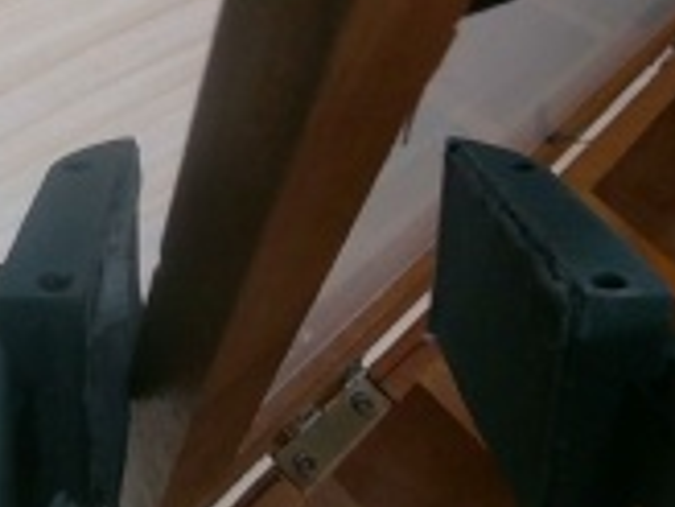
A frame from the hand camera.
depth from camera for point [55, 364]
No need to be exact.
Somewhere near 7 cm.
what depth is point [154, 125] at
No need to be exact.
About 24 cm from the camera.
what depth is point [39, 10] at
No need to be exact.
Maybe 24 cm.
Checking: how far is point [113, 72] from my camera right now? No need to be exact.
That's 24 cm.
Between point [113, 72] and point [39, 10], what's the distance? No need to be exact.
Roughly 3 cm in a straight line.
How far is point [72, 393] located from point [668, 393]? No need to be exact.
I'd say 5 cm.
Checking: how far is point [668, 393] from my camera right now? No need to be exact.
The camera is 7 cm from point [668, 393].
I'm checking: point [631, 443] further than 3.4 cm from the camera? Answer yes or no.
Yes.
